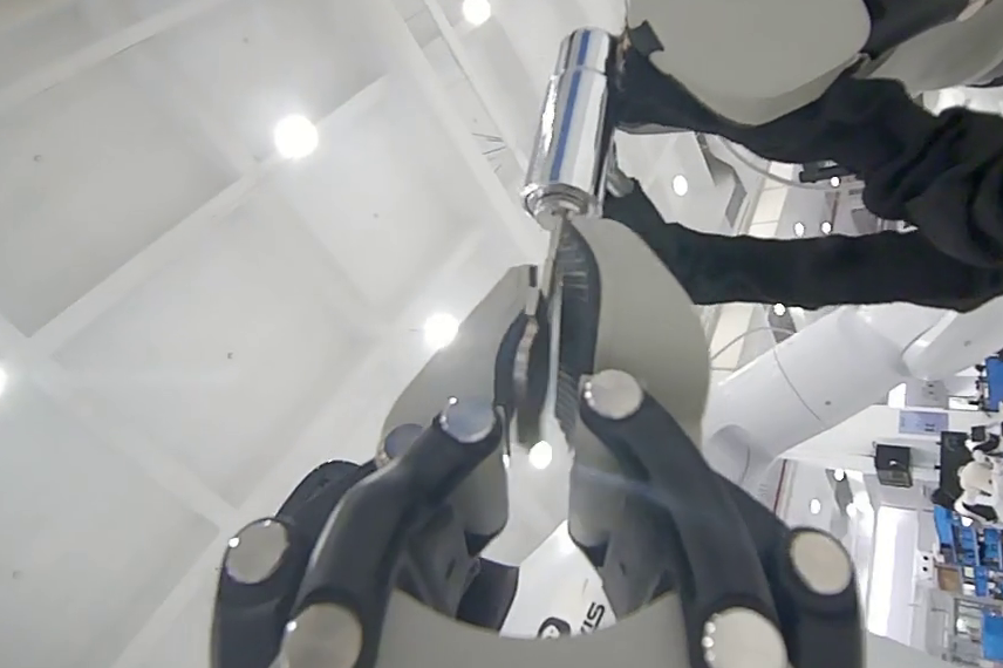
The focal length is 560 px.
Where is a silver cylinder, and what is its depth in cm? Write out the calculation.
Pixel: (567, 158)
Endpoints: (540, 122), (608, 133)
Span in pixels = √((608 - 540)² + (133 - 122)²) = 69 px
Real span ≈ 1.6 cm
Distance = focal length × real span / span in pixels = 560 × 1.6 / 69 = 13.0 cm
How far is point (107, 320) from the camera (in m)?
2.509
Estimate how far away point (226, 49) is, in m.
2.944
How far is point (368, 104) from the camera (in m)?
3.469
